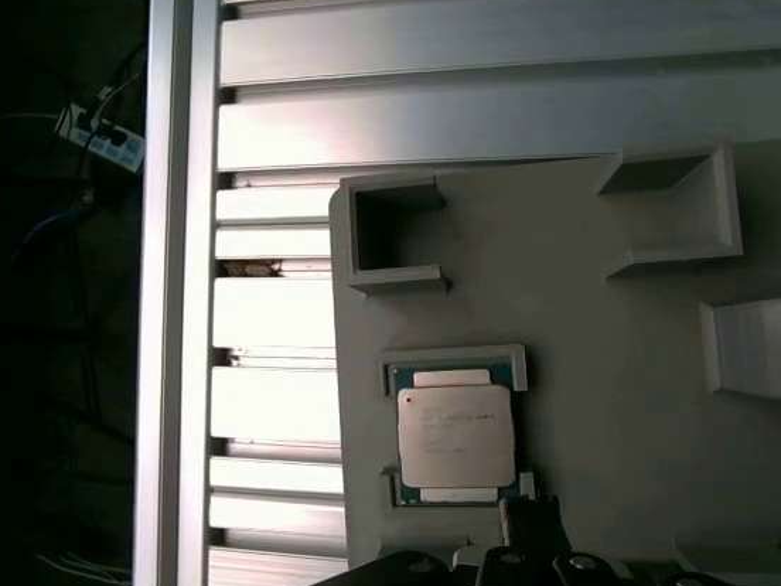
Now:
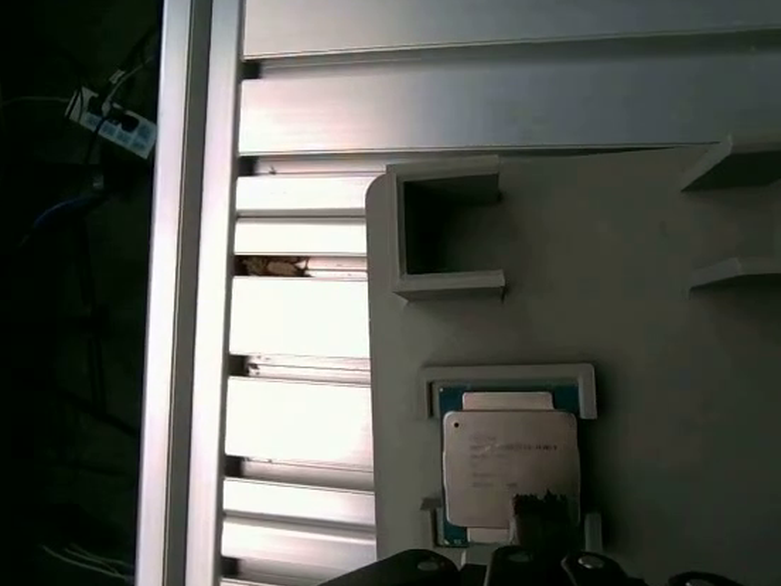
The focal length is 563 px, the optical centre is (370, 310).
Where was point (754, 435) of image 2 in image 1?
[663, 401]
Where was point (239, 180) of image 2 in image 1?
[219, 193]
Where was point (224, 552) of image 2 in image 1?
[212, 524]
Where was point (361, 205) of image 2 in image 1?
[326, 213]
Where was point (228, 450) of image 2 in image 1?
[214, 433]
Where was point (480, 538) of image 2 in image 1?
[432, 497]
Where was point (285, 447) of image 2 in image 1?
[263, 428]
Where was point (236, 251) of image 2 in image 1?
[217, 256]
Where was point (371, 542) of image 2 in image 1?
[340, 509]
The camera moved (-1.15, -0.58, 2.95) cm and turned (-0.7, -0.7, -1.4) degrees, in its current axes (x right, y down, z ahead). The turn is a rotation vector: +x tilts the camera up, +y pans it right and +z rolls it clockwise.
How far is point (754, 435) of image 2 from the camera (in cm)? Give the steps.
Match in image 1: (663, 401)
Lens distortion: small
Corrected for the turn = (663, 401) rotated by (0.7, 0.7, 1.4) degrees = (669, 402)
Parallax in x = 669 - 754 = -85 px
Pixels from centre = 669 - 370 = 299 px
Depth = (focal length · move right - pixels from centre · move ahead) / parallax = (563 · (-1.15) - 299 · 2.95) / (-85) = (-647.45 - 882.05) / (-85) = -1529.5 / (-85) = 18.0 cm
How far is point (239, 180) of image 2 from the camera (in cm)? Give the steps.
Match in image 1: (219, 193)
Lens distortion: small
Corrected for the turn = (219, 193) rotated by (0.7, 0.7, 1.4) degrees = (229, 183)
Parallax in x = 229 - 239 = -10 px
Pixels from centre = 229 - 370 = -141 px
Depth = (focal length · move right - pixels from centre · move ahead) / parallax = (563 · (-1.15) - (-141) · 2.95) / (-10) = (-647.45 - (-415.95)) / (-10) = -231.5 / (-10) = 23.1 cm
